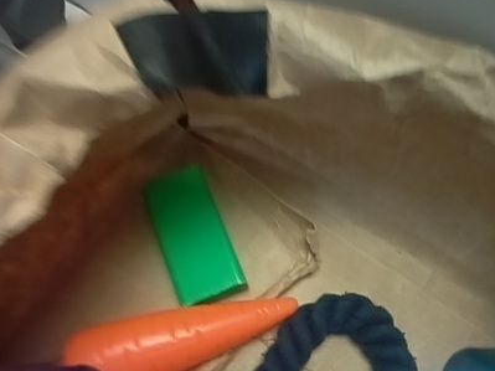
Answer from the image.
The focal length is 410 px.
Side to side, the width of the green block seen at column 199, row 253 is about 2.9 centimetres.
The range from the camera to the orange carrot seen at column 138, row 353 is 15.7 centimetres.
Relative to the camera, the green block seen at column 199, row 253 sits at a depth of 17.8 centimetres.
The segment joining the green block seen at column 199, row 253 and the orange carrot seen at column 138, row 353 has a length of 4.8 centimetres.
